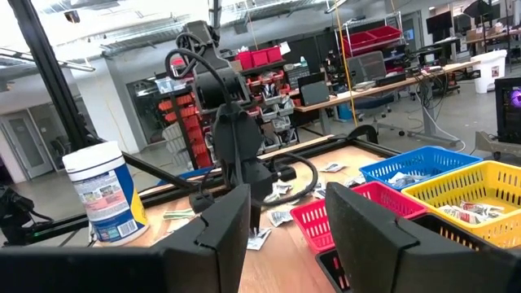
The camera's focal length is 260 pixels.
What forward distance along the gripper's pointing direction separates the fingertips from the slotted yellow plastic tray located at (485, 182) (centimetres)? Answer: about 25.2 cm
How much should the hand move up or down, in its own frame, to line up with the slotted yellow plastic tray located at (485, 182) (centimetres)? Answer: 13.0 cm down
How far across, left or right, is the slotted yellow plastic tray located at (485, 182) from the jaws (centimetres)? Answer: 32.5 cm to the right
